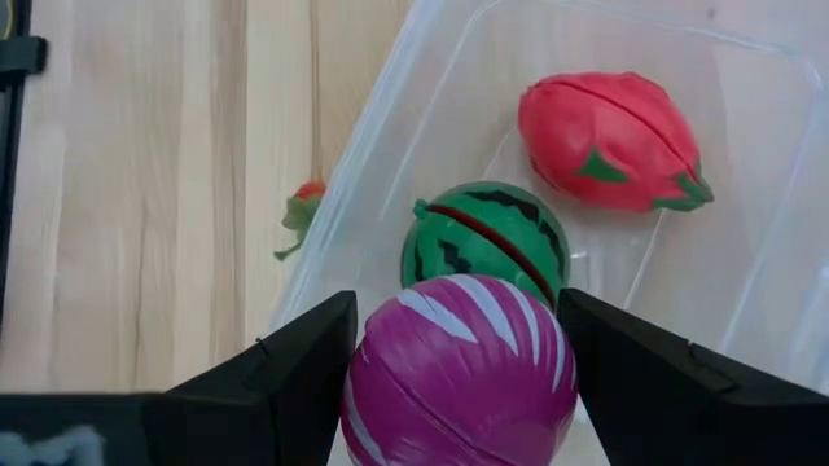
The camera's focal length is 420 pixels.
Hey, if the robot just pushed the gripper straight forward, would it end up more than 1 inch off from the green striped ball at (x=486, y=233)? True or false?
False
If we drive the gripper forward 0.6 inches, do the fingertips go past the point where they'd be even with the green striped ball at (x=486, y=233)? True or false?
False
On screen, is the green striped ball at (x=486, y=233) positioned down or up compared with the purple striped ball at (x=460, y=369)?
Up
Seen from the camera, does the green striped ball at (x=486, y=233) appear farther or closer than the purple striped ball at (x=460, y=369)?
Farther
